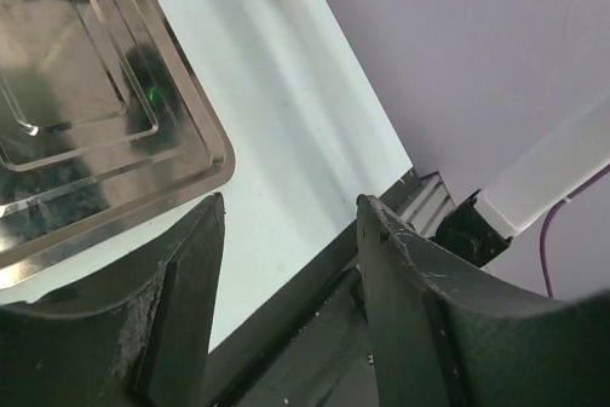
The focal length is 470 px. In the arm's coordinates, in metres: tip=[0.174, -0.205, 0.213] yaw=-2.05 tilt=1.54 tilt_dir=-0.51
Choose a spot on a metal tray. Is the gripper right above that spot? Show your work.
Metal tray: at (206, 170)
Where the gripper would land: (20, 334)
Offset right in the image ≈ 0.108 m
Offset up in the image ≈ 0.165 m
Image right, in the arm's axes = (cos(yaw), sin(yaw)) = (cos(-2.05), sin(-2.05)) = (-0.461, -0.887)
Image up, in the arm's axes = (-sin(yaw), cos(yaw)) = (0.887, -0.461)
Move = offset right * image right + offset up * image up = 0.108 * (-0.461, -0.887) + 0.165 * (0.887, -0.461) = (0.097, -0.172) m
Target = tip + move = (0.174, -0.205) + (0.097, -0.172) = (0.271, -0.377) m
Distance to move = sqrt(0.097^2 + (-0.172)^2) = 0.197 m
Lined up (within 0.02 m)? 0.197 >= 0.02, so no
